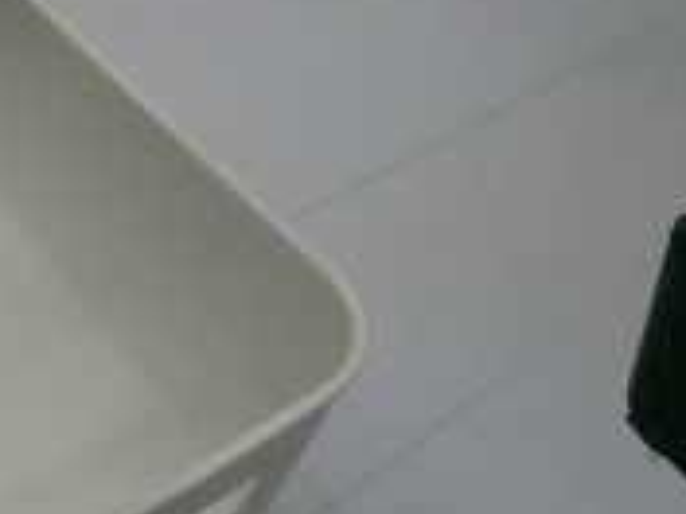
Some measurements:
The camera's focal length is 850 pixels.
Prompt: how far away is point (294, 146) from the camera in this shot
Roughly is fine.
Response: Estimated at 0.35 metres.

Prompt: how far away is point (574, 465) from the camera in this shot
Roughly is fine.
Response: Estimated at 0.27 metres.

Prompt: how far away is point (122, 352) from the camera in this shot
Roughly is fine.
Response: Estimated at 0.25 metres.

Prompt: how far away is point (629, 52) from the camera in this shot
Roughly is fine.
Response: Estimated at 0.45 metres.

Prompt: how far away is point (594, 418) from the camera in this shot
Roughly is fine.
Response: Estimated at 0.29 metres.

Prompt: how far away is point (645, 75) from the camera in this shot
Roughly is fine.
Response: Estimated at 0.44 metres.

